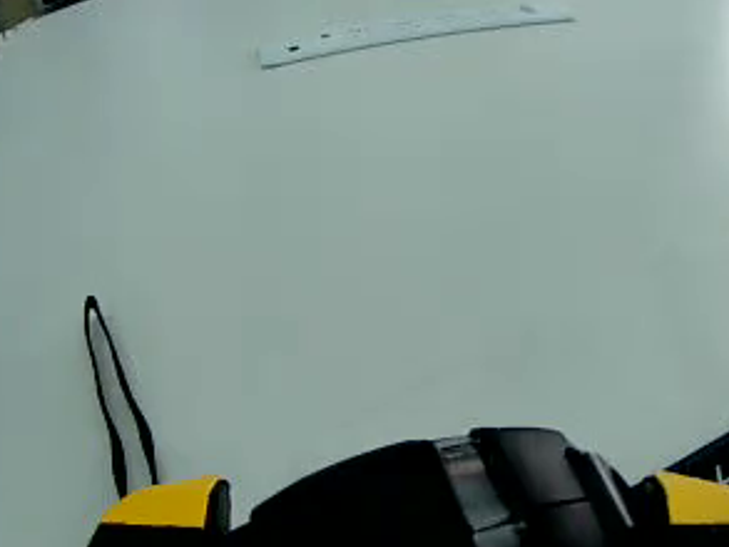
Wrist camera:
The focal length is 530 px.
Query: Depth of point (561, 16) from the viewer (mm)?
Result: It's about 447 millimeters away.
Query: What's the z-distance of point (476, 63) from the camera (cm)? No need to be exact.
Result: Estimated at 37 centimeters.
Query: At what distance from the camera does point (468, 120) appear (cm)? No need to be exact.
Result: The depth is 31 centimeters.
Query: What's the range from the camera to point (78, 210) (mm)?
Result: About 289 millimeters.
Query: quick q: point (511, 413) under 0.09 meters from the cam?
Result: no
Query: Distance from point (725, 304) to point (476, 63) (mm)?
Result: Straight line: 264 millimeters.
